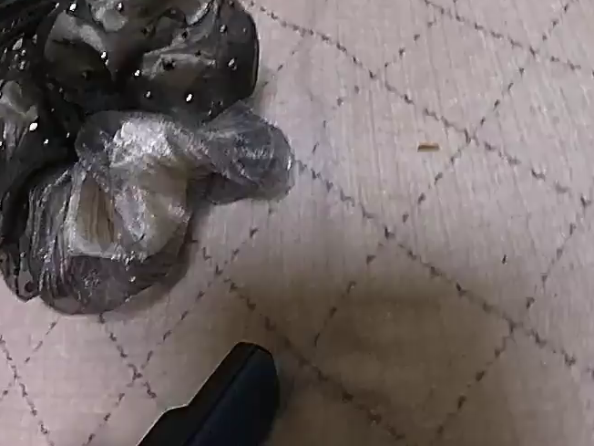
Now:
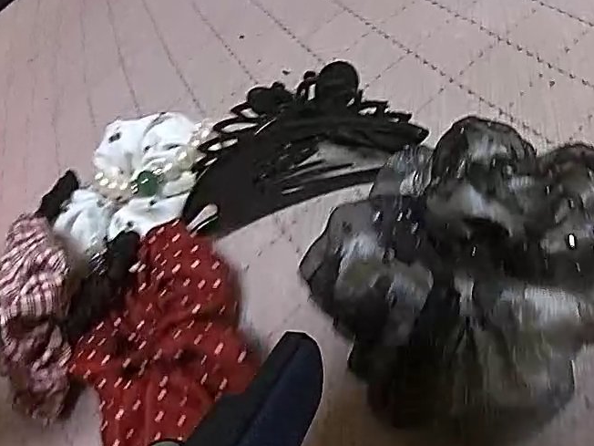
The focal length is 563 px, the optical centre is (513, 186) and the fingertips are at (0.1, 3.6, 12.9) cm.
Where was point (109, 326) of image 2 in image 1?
out of view
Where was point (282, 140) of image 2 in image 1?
[1, 29]
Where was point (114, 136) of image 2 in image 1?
out of view
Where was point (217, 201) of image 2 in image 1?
out of view
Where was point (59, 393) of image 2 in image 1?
out of view
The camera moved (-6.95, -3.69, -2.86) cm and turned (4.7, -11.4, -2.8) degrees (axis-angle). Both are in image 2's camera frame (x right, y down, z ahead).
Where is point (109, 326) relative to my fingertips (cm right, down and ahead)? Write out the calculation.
Match in image 1: out of view, so can't triangulate
Depth by eye: about 16.3 cm
Right of the camera: about -14.9 cm
Down from the camera: about 5.1 cm
Offset = (right, down, depth) - fingertips = (-14.9, 5.1, 16.3) - (0.1, 3.6, 12.9) = (-15.0, 1.5, 3.4) cm
Would closing now pinch that exact spot? no
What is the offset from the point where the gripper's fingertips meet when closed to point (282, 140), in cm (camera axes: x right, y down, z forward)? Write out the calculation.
Match in image 1: (1, 29)
Lens distortion: too large to triangulate
Depth by eye: about 20.1 cm
Right of the camera: about -8.8 cm
Down from the camera: about -1.8 cm
Offset = (right, down, depth) - fingertips = (-8.8, -1.8, 20.1) - (0.1, 3.6, 12.9) = (-8.9, -5.4, 7.2) cm
Would closing now pinch that exact spot? no
